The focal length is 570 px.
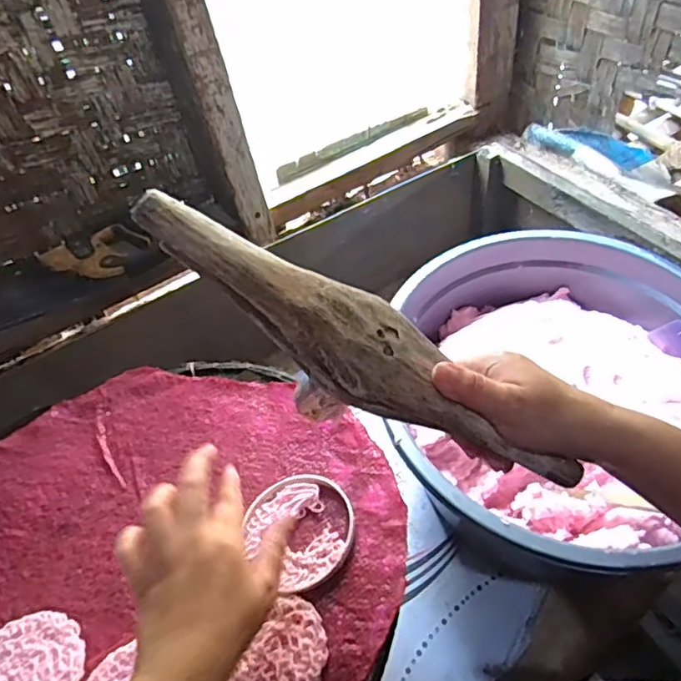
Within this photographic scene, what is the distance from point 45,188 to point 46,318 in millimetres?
162

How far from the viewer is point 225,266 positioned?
328 mm

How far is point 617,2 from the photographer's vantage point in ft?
2.381

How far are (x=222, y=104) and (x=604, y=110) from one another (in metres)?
0.607

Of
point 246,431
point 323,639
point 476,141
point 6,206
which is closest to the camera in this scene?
point 323,639

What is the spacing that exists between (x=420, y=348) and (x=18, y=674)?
34.8cm

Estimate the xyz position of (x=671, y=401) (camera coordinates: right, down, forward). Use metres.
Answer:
(0.366, 0.066, 0.597)

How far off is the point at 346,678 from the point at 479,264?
0.484 meters

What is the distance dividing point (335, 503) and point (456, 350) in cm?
29.4

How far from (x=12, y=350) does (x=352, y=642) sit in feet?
1.855

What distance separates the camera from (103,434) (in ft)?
1.782

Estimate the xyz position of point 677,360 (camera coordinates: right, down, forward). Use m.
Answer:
(0.395, 0.021, 0.628)

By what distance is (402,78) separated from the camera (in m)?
0.995

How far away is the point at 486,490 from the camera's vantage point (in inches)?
24.38

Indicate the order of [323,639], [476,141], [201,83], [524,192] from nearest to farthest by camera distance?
[323,639] < [201,83] < [524,192] < [476,141]

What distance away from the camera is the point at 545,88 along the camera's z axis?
0.905m

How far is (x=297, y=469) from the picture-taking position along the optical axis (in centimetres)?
50.3

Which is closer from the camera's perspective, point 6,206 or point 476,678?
point 476,678

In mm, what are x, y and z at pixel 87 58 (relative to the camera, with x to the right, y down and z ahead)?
(-285, -325, 657)

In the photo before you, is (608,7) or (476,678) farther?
(608,7)

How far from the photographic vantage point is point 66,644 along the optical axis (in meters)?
0.440

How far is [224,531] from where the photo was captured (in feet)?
1.282

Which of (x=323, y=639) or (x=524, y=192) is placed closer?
(x=323, y=639)
